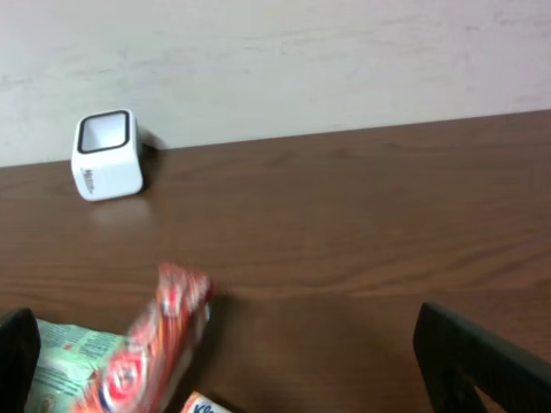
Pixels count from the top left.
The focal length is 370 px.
Query: Estimate the gripper-frame move that brings the fingertips to the packet near x=132, y=384.
Result: left: 5.5 centimetres; down: 12.3 centimetres; forward: 8.8 centimetres
Query: how far the white box-shaped barcode scanner near x=105, y=160 from gripper fingers
Result: 41.7 centimetres
